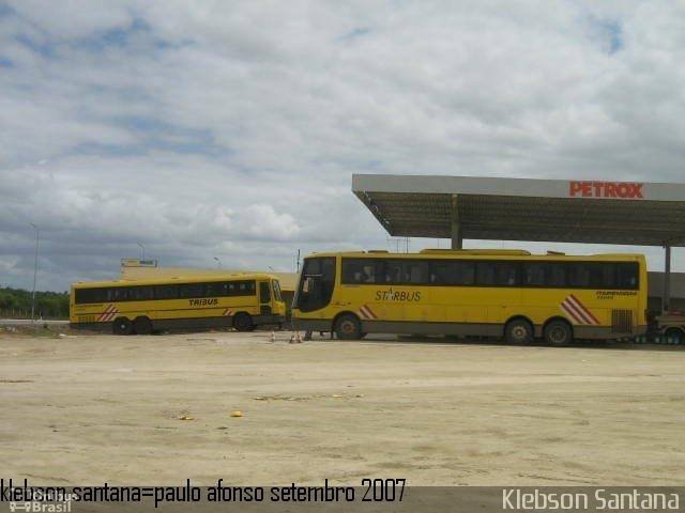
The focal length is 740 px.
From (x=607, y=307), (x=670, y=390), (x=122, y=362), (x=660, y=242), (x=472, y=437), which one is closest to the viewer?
(x=472, y=437)

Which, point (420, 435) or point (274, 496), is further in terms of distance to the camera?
point (420, 435)

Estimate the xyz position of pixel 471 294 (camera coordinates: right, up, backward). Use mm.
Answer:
(4317, -1272, -24922)

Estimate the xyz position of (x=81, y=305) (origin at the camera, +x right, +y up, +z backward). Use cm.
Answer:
(-1233, -230, -3522)

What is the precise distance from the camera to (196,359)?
18750 millimetres

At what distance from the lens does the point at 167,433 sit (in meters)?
8.33

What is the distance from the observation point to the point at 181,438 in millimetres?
8047

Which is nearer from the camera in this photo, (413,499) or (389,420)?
(413,499)

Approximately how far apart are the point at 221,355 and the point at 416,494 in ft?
47.7

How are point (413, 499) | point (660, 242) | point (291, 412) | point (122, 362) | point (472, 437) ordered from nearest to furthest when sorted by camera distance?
point (413, 499) → point (472, 437) → point (291, 412) → point (122, 362) → point (660, 242)

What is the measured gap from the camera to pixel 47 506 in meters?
5.69

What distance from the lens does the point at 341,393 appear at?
12016 mm

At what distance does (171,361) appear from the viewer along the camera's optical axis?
18125 mm

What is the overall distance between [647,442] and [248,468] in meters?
4.31

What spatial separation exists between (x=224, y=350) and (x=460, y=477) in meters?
15.8

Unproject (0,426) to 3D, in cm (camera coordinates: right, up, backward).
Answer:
(-393, -196, -856)

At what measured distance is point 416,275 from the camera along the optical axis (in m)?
25.5

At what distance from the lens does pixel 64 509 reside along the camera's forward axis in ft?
18.5

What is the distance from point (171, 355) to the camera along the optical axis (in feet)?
65.7

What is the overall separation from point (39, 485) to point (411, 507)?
3.06 metres

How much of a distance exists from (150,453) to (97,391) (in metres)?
5.02

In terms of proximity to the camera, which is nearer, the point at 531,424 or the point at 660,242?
the point at 531,424

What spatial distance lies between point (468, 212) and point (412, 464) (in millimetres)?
26642
